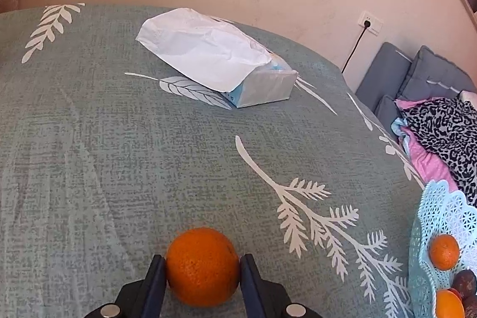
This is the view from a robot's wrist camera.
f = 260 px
Input: which one is more distant the tissue box or the orange at (201, 260)
Output: tissue box
Input: Jaw opening for the orange at (201, 260)? (in inches) Digits only.
Output: 1.3
